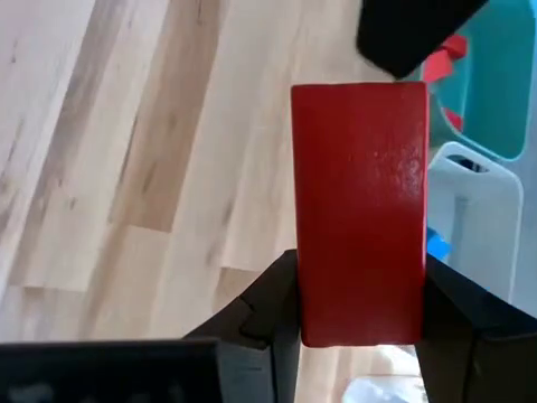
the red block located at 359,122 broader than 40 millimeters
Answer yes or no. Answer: No.
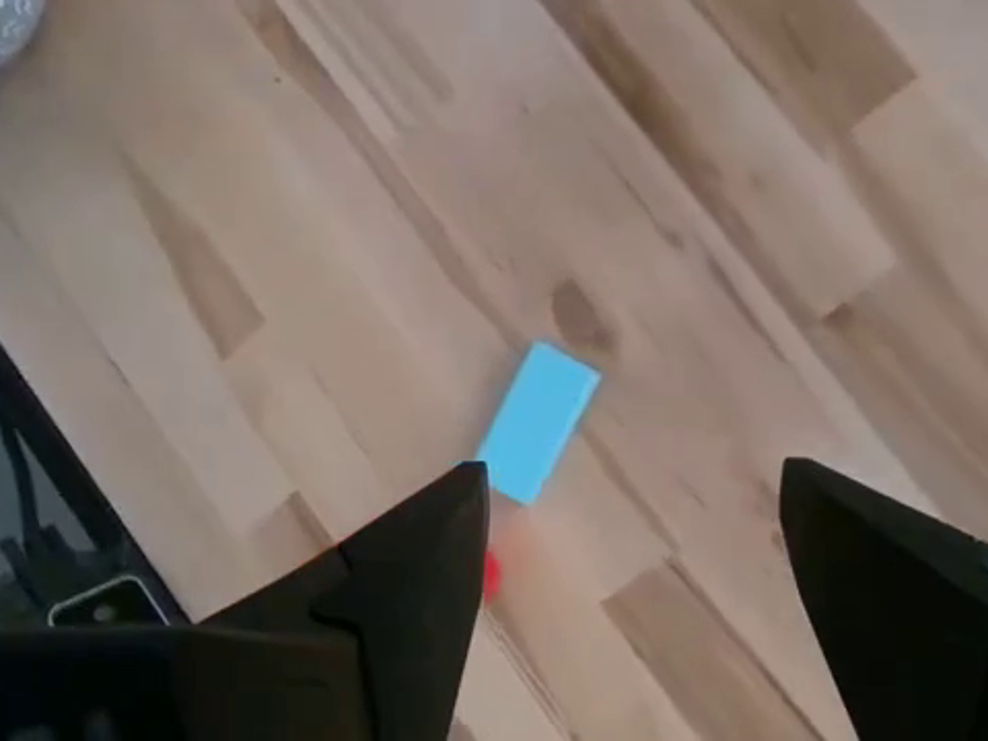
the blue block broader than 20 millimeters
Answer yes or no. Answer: Yes.
